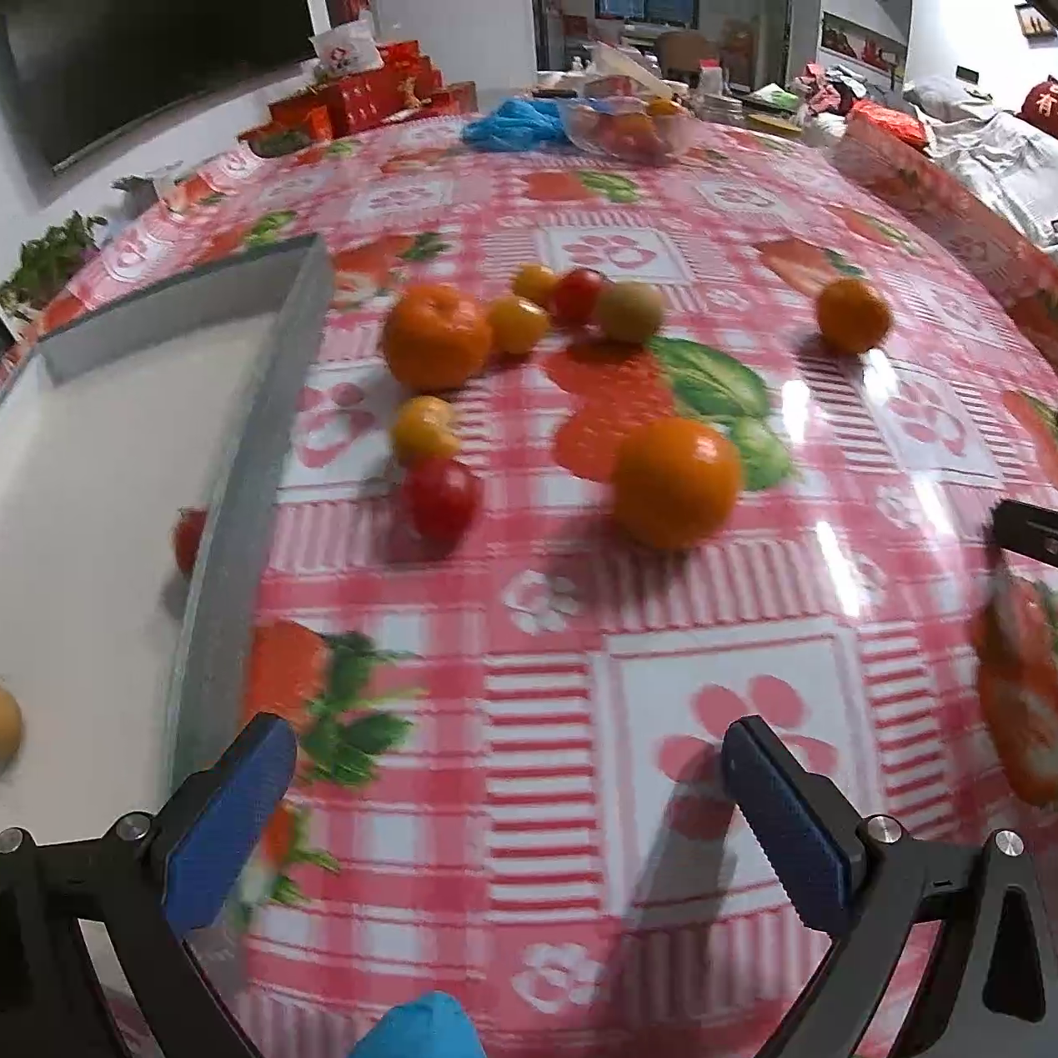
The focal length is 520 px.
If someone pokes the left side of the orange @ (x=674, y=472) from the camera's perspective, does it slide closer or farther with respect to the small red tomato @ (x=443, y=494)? farther
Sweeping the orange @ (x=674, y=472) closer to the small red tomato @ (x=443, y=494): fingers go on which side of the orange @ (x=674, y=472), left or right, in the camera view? right
